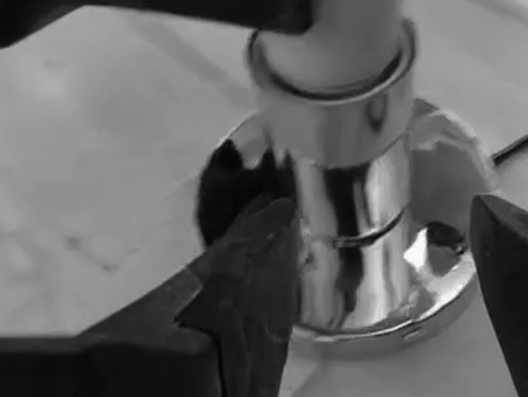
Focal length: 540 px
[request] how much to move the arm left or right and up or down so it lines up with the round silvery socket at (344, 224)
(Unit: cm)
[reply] 1.1 centimetres left; 1.9 centimetres down
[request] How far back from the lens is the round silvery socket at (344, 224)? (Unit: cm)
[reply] Approx. 14.6 centimetres
